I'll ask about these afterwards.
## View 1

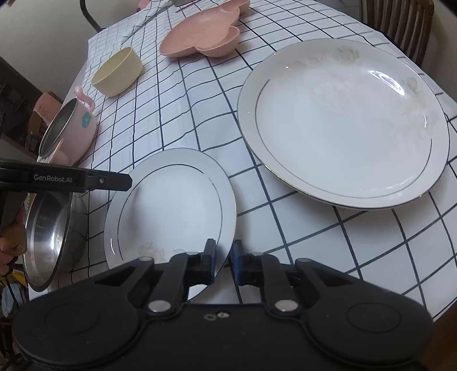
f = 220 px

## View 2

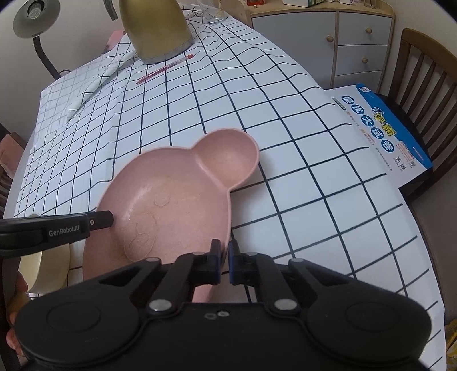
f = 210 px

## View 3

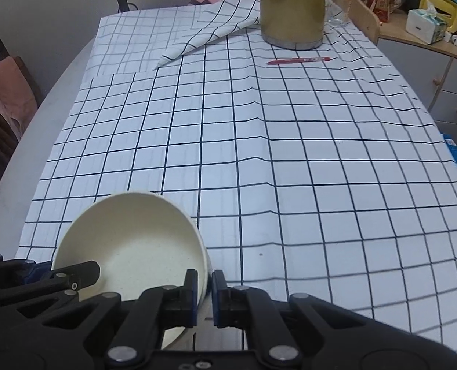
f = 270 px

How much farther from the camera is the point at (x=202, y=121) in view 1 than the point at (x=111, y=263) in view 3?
60 mm
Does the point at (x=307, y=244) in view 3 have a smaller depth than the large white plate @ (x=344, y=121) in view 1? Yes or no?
No
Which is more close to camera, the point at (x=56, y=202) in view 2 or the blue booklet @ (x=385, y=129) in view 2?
The point at (x=56, y=202) in view 2
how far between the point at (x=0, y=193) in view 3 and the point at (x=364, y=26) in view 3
899 mm
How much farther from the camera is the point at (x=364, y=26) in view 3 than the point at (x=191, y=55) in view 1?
246 mm
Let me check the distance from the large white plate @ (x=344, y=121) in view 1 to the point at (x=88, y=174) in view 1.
232 mm
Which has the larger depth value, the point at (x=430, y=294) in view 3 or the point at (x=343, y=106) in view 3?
The point at (x=343, y=106) in view 3
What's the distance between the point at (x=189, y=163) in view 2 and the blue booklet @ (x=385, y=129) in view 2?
664 mm
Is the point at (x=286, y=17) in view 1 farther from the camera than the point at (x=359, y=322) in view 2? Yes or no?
Yes
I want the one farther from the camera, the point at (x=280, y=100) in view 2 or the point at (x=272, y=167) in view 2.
The point at (x=280, y=100) in view 2
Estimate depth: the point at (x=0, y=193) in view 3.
358 mm
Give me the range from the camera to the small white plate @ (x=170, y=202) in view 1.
188 mm
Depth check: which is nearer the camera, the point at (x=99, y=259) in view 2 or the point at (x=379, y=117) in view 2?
The point at (x=99, y=259) in view 2
